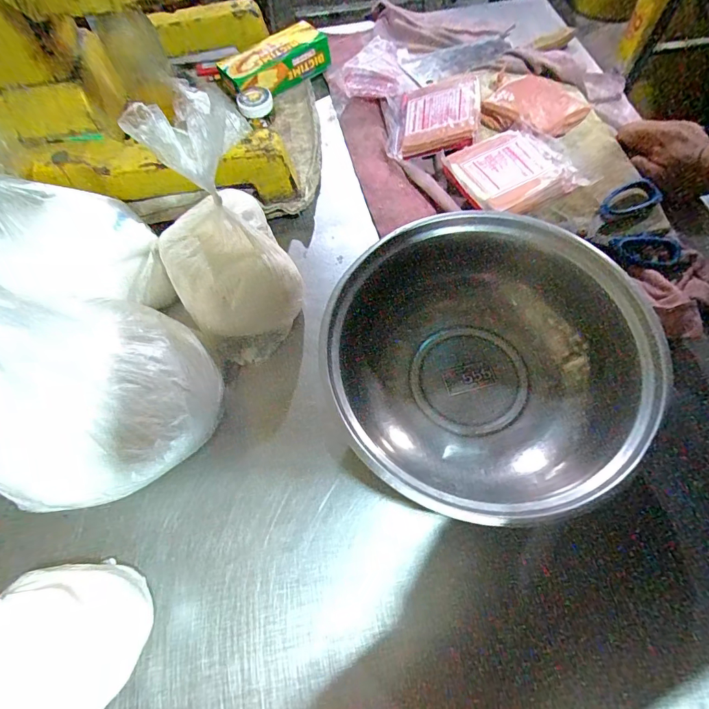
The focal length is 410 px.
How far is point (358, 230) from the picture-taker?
1.709ft

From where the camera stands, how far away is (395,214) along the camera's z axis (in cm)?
52.4

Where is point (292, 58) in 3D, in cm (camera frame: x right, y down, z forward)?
(-9.2, -43.8, 60.9)

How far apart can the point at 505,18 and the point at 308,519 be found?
86.3cm

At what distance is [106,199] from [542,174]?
484 millimetres

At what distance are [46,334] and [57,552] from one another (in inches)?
8.65

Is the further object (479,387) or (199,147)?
(479,387)

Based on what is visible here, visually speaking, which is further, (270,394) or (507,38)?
(507,38)

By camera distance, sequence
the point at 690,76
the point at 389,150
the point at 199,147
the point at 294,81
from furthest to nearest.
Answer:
the point at 690,76 → the point at 294,81 → the point at 389,150 → the point at 199,147

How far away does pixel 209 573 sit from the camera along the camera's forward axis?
0.36m

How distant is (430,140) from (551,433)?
39.5 centimetres

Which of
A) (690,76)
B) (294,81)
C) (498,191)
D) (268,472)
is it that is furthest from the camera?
(690,76)

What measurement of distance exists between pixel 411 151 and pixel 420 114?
5.1 centimetres

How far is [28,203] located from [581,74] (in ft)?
2.36

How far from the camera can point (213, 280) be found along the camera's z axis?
0.39m

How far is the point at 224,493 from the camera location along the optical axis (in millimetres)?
387

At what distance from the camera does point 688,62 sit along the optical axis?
1.26 metres

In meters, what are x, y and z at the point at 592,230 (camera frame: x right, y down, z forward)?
(0.266, -0.138, 0.460)

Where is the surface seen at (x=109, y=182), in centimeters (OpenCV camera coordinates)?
(-28.6, -20.1, 48.0)

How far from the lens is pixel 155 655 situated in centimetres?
33.5

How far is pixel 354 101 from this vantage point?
615 mm

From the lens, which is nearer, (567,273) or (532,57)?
(567,273)

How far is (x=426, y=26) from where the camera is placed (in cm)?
67.7
